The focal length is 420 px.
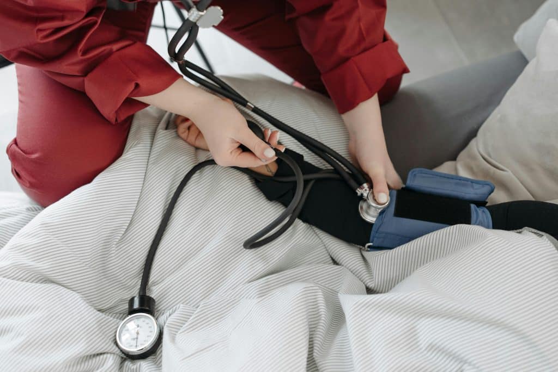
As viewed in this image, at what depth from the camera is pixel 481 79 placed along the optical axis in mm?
989

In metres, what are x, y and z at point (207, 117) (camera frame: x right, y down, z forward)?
(-0.13, -0.12, 0.76)

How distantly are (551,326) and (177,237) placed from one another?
566 mm

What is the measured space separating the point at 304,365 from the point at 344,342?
0.24 ft

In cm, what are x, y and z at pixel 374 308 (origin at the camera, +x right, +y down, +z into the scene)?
(13, 17, 58)

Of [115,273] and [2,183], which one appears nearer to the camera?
[115,273]

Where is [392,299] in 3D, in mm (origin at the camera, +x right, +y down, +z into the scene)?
(156, 157, 579)

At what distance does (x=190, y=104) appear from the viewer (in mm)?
772

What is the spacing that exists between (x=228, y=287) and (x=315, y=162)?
305 mm

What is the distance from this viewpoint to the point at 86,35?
0.68m

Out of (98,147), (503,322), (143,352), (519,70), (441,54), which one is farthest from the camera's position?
(441,54)

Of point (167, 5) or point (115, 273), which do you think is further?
point (167, 5)

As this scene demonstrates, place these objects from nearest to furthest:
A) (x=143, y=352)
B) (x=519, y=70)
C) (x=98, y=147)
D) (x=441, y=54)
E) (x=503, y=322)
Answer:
(x=503, y=322), (x=143, y=352), (x=98, y=147), (x=519, y=70), (x=441, y=54)

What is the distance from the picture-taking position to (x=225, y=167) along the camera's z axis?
0.80m

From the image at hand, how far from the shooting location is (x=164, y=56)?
1484 mm

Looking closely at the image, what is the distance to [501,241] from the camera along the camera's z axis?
0.60m

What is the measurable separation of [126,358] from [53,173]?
1.17ft

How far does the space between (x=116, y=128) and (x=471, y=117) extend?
0.75 meters

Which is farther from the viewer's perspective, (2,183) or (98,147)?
(2,183)

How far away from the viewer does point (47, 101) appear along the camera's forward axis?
0.78 meters

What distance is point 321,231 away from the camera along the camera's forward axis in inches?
30.9

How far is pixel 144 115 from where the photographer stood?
87 centimetres

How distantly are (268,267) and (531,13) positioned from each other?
1388 millimetres
